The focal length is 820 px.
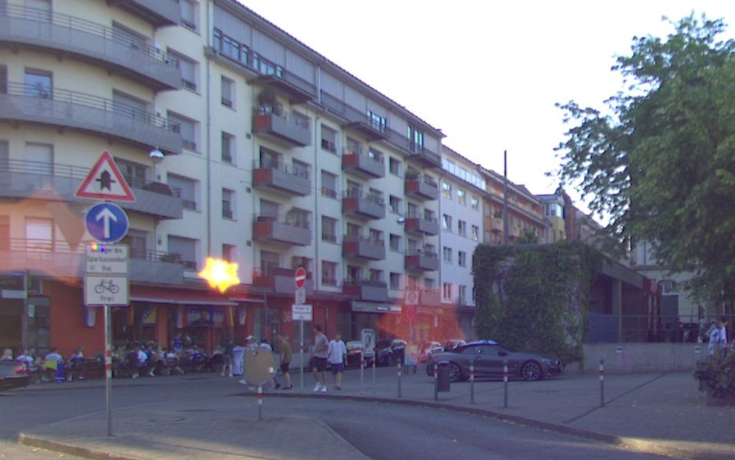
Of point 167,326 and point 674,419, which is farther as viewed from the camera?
point 167,326

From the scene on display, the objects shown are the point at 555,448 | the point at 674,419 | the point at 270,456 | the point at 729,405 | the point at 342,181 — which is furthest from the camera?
the point at 342,181

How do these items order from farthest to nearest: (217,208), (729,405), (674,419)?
(217,208), (729,405), (674,419)

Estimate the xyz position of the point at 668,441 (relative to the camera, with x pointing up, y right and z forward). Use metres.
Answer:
(-2.79, 4.11, 10.49)

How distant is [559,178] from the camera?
106 feet

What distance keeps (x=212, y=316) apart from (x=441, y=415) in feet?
84.4

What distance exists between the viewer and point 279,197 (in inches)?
1884

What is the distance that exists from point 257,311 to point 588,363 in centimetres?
2154

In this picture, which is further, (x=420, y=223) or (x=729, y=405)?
(x=420, y=223)

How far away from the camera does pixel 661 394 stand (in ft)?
62.3

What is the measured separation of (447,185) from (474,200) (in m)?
7.57

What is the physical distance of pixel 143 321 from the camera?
37.6 metres

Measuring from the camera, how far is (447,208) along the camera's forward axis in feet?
240

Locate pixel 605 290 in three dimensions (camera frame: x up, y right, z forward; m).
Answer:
(-2.87, 11.76, 39.07)

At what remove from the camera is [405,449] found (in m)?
11.1

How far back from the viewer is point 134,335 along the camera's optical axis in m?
45.4

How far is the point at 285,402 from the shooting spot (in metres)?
22.6

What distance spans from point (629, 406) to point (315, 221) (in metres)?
36.9

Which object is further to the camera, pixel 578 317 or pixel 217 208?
pixel 217 208

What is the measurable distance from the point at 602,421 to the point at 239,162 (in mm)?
34092

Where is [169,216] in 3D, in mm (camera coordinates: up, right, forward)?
(461, -8394, 37779)

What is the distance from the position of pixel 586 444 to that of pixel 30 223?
2854cm

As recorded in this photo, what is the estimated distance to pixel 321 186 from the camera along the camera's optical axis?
53.5m
